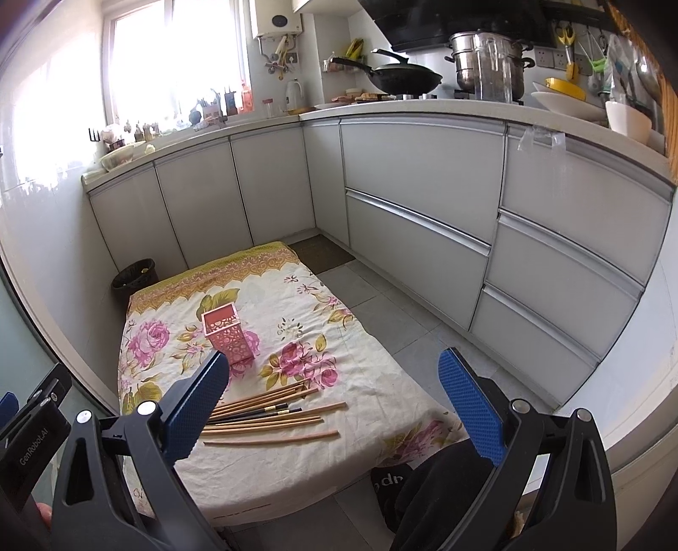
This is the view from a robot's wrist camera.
What depth would a depth sensor at the camera report for pixel (x=526, y=193) in mm?
Answer:
About 448 millimetres.
What's the range from the camera to pixel (x=165, y=327) in mm?
Answer:
About 606 millimetres.
whats closer to the camera pixel (x=322, y=172) or pixel (x=403, y=391)
Answer:
Pixel (x=403, y=391).
How distant is pixel (x=403, y=391) from pixel (x=526, y=193) in mm?
Answer:
About 500 millimetres.
Of pixel (x=426, y=342) and pixel (x=187, y=82), which lies nearer to the camera?
Answer:
Pixel (x=426, y=342).
